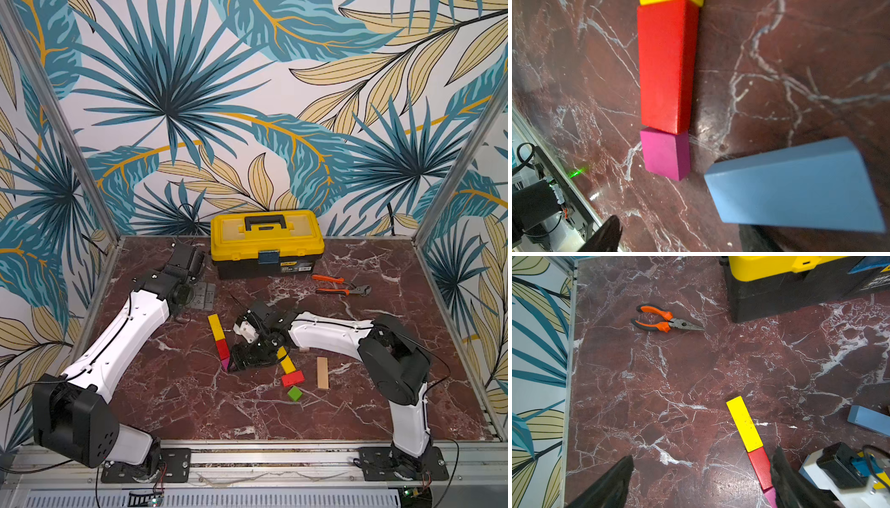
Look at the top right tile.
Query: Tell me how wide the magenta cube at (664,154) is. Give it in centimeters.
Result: 3.3 centimeters or so.
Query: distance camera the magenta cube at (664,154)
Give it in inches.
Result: 3.9 inches.
